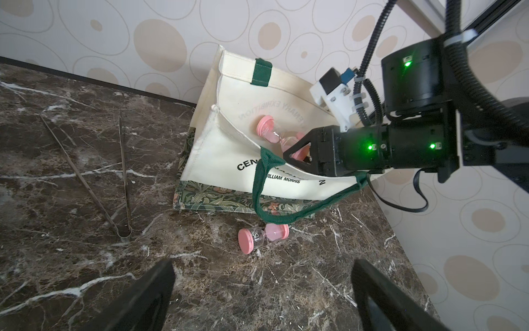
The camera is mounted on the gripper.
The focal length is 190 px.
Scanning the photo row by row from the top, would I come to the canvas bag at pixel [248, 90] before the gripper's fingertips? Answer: yes
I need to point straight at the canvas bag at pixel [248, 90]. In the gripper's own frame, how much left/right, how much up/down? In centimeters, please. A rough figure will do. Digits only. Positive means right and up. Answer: (-2, 5)
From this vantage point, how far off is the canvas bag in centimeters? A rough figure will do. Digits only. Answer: 31
